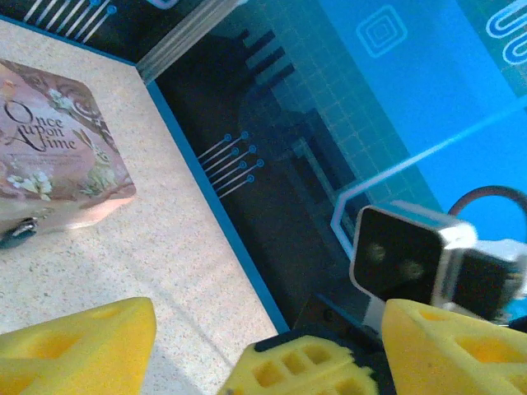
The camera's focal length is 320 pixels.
Should the hand be moved left or right to match up with the tiny dark padlock at (18, 231)?
left
